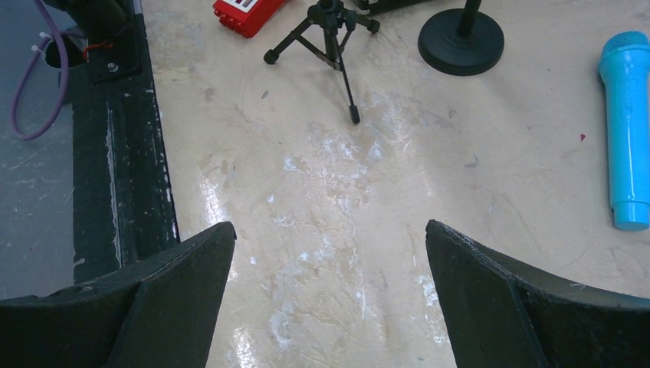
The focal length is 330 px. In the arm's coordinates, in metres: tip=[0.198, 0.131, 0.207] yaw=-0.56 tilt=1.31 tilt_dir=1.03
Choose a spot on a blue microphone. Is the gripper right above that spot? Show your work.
Blue microphone: pixel (624, 67)
Where the gripper would land: (344, 313)
Gap right in the picture ≈ 0.317 m
Gap up in the picture ≈ 0.245 m
Picture right, in the arm's axes = (cos(yaw), sin(yaw)) = (cos(-0.56), sin(-0.56)) = (0.847, -0.531)
Picture up, in the arm's axes = (-sin(yaw), cos(yaw)) = (0.531, 0.847)
Move = gap right × picture right + gap up × picture up = 0.317 × (0.847, -0.531) + 0.245 × (0.531, 0.847) = (0.399, 0.039) m
Target = tip + move = (0.198, 0.131) + (0.399, 0.039) = (0.597, 0.170) m
Distance to move = √(0.399² + 0.039²) = 0.401 m
Lined up (within 0.02 m)? 0.401 ≥ 0.02, so no
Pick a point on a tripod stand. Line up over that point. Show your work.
Tripod stand: pixel (335, 18)
Where the gripper would land: (344, 313)
Gap right in the picture ≈ 0.000 m
Gap up in the picture ≈ 0.284 m
Picture right, in the arm's axes = (cos(yaw), sin(yaw)) = (cos(-0.56), sin(-0.56)) = (0.847, -0.531)
Picture up, in the arm's axes = (-sin(yaw), cos(yaw)) = (0.531, 0.847)
Move = gap right × picture right + gap up × picture up = 0.000 × (0.847, -0.531) + 0.284 × (0.531, 0.847) = (0.151, 0.241) m
Target = tip + move = (0.198, 0.131) + (0.151, 0.241) = (0.349, 0.372) m
Distance to move = √(0.151² + 0.241²) = 0.284 m
Lined up before moving (within 0.02 m)? 0.284 ≥ 0.02, so no
